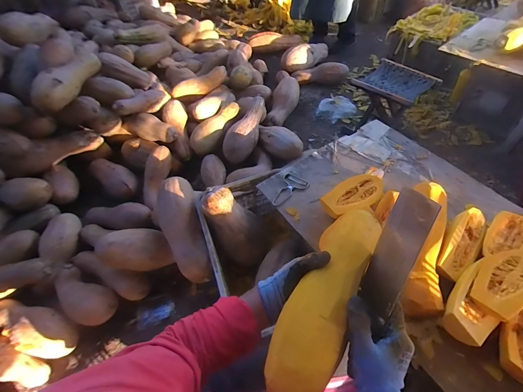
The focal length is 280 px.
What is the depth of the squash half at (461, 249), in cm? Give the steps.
Edge pixels: (477, 208), (448, 279)
Actual span ≈ 21.2 cm
Span in the image = √((477 - 448)² + (279 - 208)²) = 77 px
Distance = focal length × actual span / span in the image = 280 × 21.2 / 77 = 77.1 cm
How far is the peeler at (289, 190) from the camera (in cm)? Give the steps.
Edge pixels: (271, 203), (306, 181)
Actual span ≈ 14.1 cm
Span in the image = √((306 - 271)² + (203 - 181)²) = 41 px
Distance = focal length × actual span / span in the image = 280 × 14.1 / 41 = 96.3 cm
